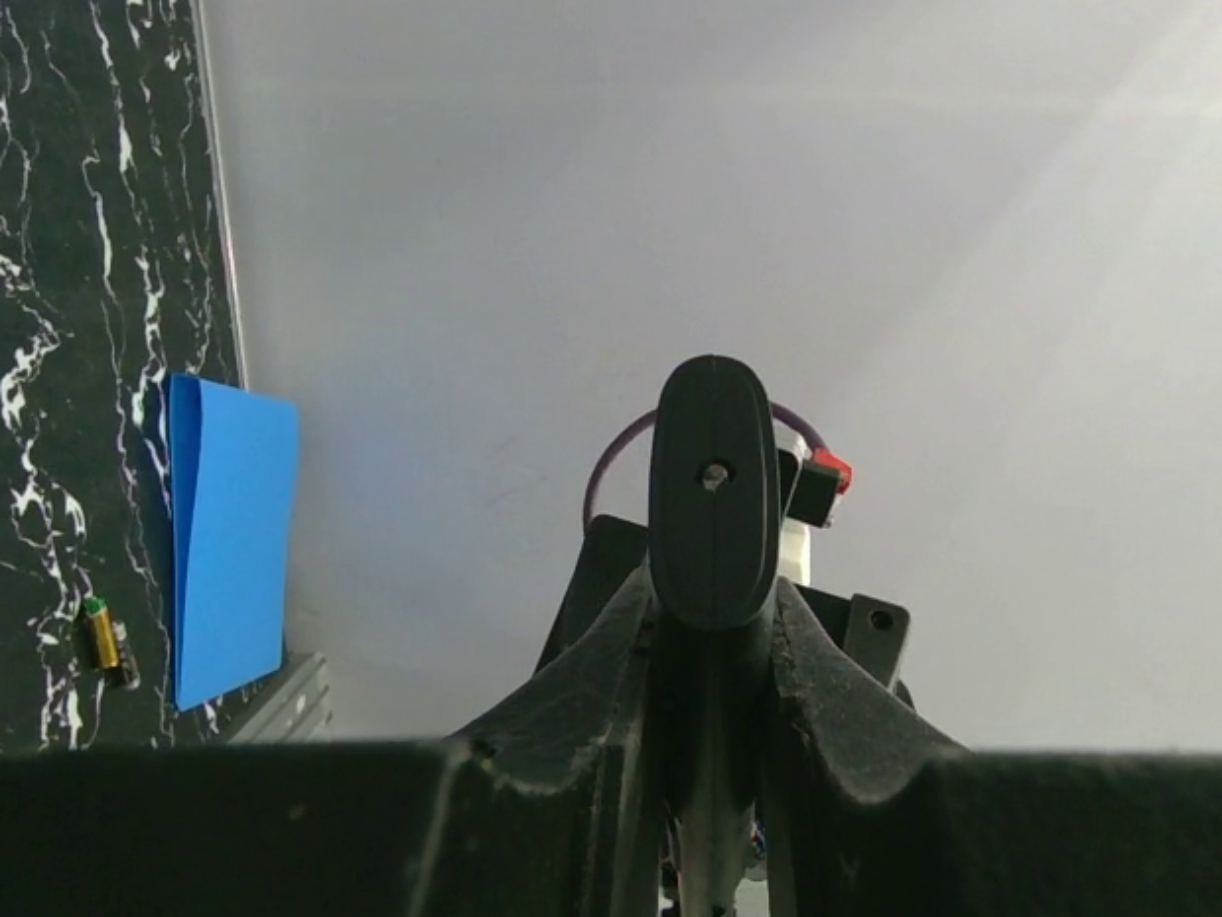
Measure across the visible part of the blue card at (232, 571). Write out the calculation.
Real size ≈ 22.5 cm
Edges: (232, 389), (232, 687)
Apparent size = 687 - 389 = 298 px
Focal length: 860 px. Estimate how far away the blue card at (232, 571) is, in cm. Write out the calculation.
Depth = focal length · real size / apparent size = 860 · 22.5 / 298 = 64.9 cm
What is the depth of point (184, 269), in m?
0.598
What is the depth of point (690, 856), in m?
0.107
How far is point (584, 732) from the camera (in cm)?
8.0
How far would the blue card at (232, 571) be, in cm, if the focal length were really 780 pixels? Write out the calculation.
Depth = focal length · real size / apparent size = 780 · 22.5 / 298 = 58.9 cm
